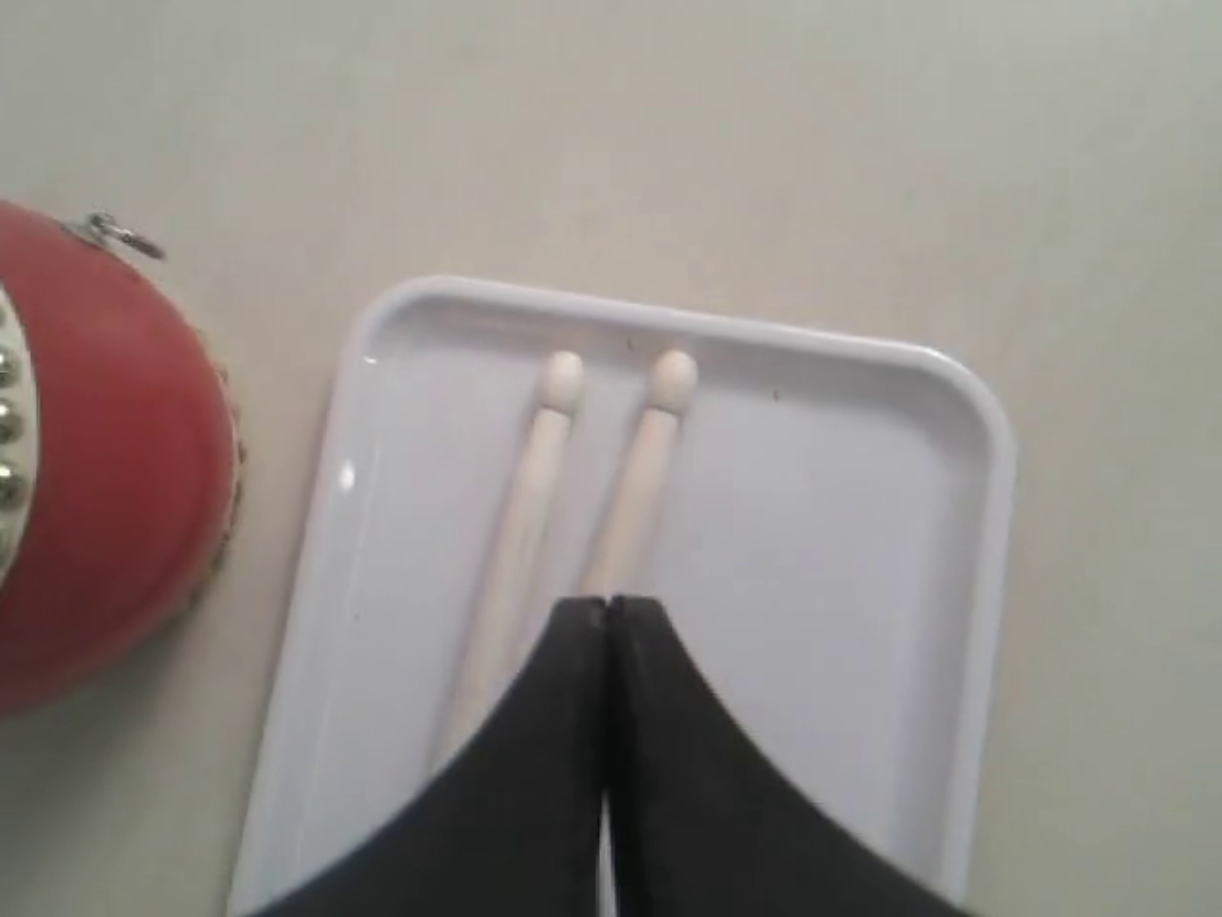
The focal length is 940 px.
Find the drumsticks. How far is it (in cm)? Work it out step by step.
Pixel: (652, 447)
Endpoints: (620, 469), (665, 485)
Span in pixels = √((665 - 620)² + (485 - 469)²) = 48 px
Actual span ≈ 1.4 cm
Depth = focal length × actual span / span in pixels = 940 × 1.4 / 48 = 27.4 cm
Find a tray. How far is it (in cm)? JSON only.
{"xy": [858, 537], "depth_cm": 26.6}
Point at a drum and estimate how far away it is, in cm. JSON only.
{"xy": [94, 497], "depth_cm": 21.4}
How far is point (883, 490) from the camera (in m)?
0.27
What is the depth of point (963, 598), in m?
0.26
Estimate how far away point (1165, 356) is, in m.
0.26
